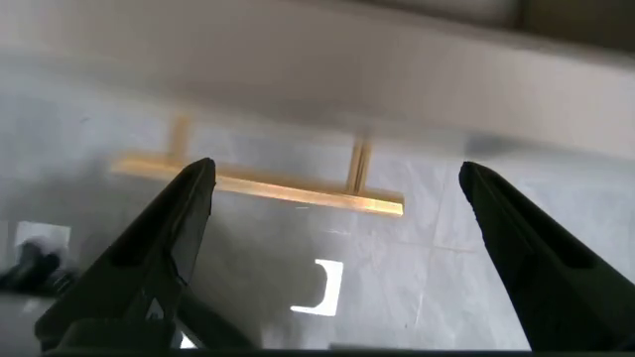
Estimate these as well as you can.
[request] Guess how far the surface at (287,289) is from the lens.
Options: 42.2 cm | 28.4 cm | 19.1 cm | 62.8 cm
[reply] 62.8 cm
[request] How far is the surface at (225,240) from the surface at (462,331)?
Options: 10.6 cm | 50.3 cm | 17.8 cm | 29.9 cm
[reply] 50.3 cm
[request] distance camera the surface at (225,240)
Options: 61.6 cm | 108.9 cm
[reply] 61.6 cm
[request] If you stretched a string from the surface at (19,219) straight to the surface at (456,257), how long would it be?
Options: 83.6 cm | 130.2 cm
[reply] 83.6 cm
[request] Quick one: depth of the surface at (456,257)?
Options: 63.2 cm | 123.5 cm
[reply] 63.2 cm
